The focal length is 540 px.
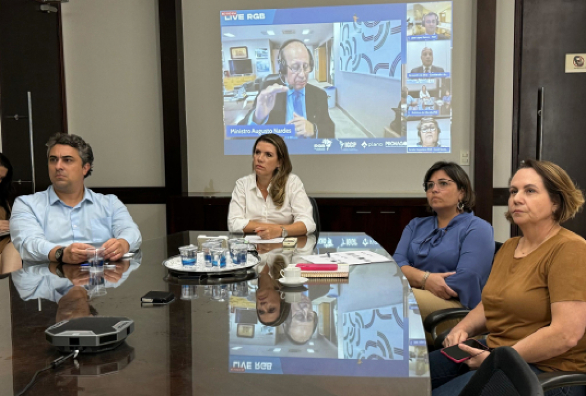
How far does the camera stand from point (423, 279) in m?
2.66

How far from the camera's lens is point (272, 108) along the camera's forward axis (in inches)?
196

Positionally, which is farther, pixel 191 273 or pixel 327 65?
pixel 327 65

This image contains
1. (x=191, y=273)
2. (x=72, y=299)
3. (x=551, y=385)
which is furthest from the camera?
(x=191, y=273)

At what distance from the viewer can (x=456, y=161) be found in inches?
190

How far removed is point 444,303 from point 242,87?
3126mm

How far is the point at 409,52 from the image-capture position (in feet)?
15.7

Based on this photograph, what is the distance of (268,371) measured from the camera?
1.14 m

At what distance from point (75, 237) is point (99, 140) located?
8.80ft

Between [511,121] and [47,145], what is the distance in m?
3.73

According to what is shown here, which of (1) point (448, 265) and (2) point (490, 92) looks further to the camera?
(2) point (490, 92)

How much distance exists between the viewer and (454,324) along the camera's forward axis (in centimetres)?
244

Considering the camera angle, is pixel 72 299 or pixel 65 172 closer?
pixel 72 299

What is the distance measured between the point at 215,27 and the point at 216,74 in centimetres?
43

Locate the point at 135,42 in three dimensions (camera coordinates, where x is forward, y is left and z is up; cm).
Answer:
(506, 147, 145)

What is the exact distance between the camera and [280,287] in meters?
1.89

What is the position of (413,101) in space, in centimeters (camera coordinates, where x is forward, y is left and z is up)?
(482, -107, 86)

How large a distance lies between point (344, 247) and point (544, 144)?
111 inches

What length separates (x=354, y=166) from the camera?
495 centimetres

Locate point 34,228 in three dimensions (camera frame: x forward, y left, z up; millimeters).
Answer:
(2607, 1240, -147)

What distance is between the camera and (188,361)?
1.21 meters

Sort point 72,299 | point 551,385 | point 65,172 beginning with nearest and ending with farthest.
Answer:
point 551,385
point 72,299
point 65,172

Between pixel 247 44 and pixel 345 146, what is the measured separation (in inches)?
50.9
